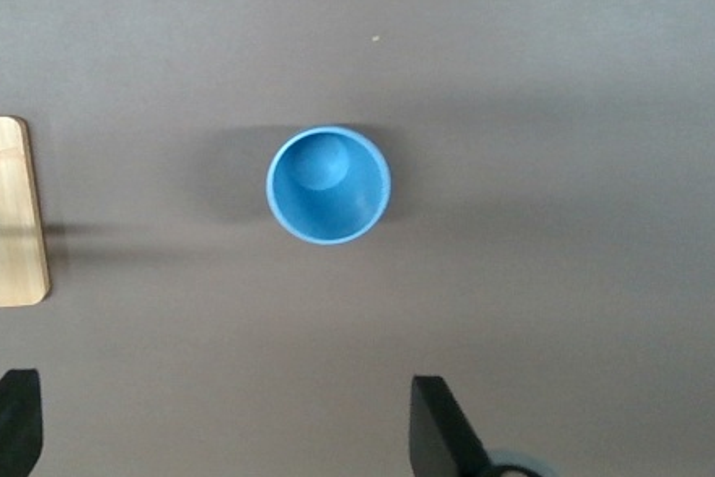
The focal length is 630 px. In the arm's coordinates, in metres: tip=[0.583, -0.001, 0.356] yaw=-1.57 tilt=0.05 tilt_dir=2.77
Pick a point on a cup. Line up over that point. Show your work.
Cup: pixel (328, 174)
Where the gripper would land: (261, 189)
Error right in the picture ~ 0.055 m
Error up in the picture ~ 0.012 m
Picture right, in the arm's axes = (cos(yaw), sin(yaw)) = (cos(-1.57), sin(-1.57)) = (0.001, -1.000)
Picture up, in the arm's axes = (-sin(yaw), cos(yaw)) = (1.000, 0.001)
Move = error right * picture right + error up * picture up = 0.055 * (0.001, -1.000) + 0.012 * (1.000, 0.001) = (0.012, -0.055) m
New position = tip + move = (0.583, -0.001) + (0.012, -0.055) = (0.595, -0.056) m
Distance to move = sqrt(0.012**2 + (-0.055)**2) = 0.056 m
Lined up to begin with (within 0.02 m)? 0.056 >= 0.02, so no
